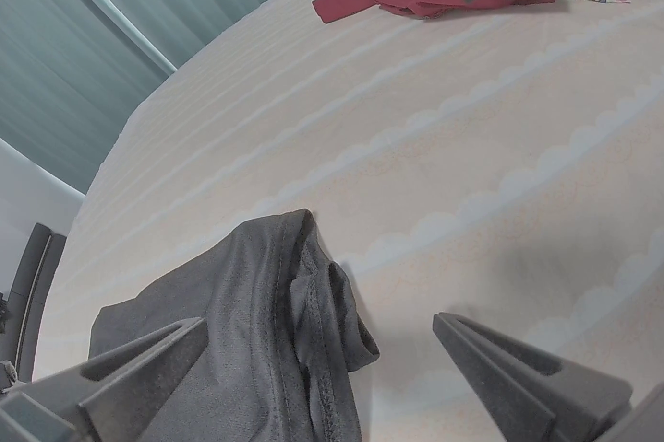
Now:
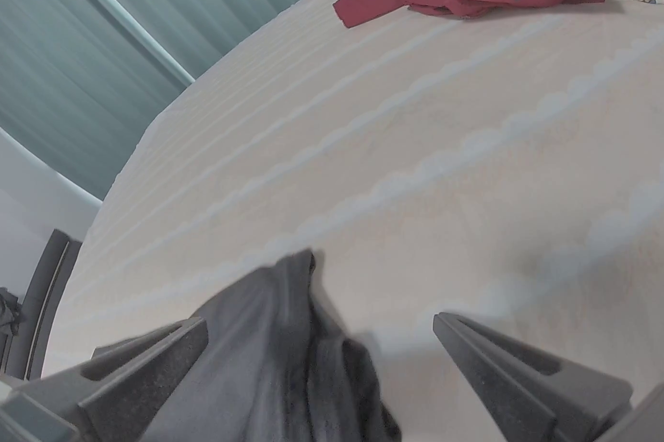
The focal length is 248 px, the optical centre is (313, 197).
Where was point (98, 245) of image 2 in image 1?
[87, 232]
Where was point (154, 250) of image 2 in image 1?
[149, 225]
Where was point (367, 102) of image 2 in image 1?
[337, 91]
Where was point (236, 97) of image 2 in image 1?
[222, 86]
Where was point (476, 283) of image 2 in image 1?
[411, 219]
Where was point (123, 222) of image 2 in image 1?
[113, 207]
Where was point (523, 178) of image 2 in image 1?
[451, 145]
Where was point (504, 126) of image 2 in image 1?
[441, 107]
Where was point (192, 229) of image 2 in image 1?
[186, 202]
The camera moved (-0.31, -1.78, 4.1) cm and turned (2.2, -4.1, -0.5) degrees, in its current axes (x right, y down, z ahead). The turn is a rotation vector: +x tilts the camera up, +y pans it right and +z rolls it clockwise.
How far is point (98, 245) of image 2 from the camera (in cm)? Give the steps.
In image 1: (87, 232)
Lens distortion: too large to triangulate
Estimated depth ≈ 50.2 cm
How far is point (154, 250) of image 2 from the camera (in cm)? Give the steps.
In image 1: (149, 225)
Lens distortion: too large to triangulate
Estimated depth ≈ 28.1 cm
